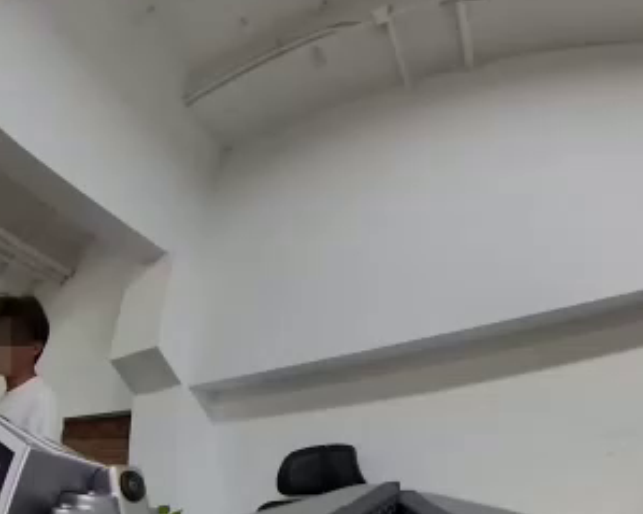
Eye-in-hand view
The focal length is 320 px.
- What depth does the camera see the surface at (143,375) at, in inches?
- 55.0 inches.
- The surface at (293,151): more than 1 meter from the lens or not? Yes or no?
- Yes.
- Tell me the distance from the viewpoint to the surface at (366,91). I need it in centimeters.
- 190.4 centimeters.
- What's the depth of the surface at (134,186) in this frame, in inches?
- 62.7 inches.
